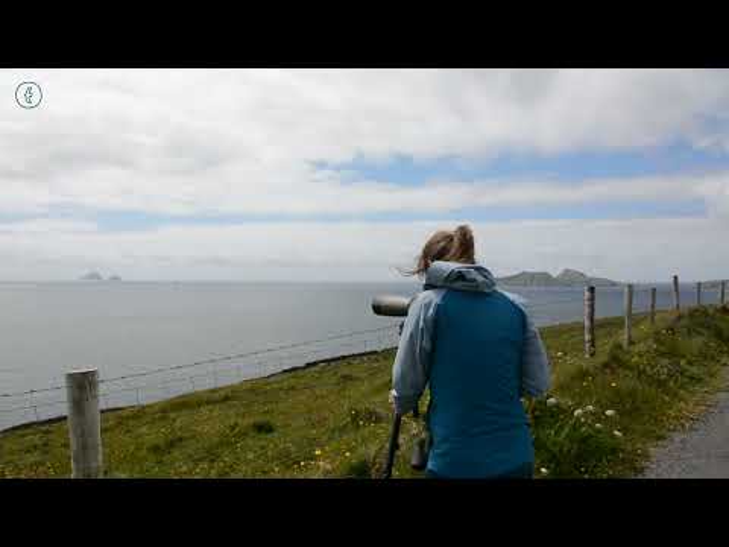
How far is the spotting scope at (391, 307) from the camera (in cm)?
330.9
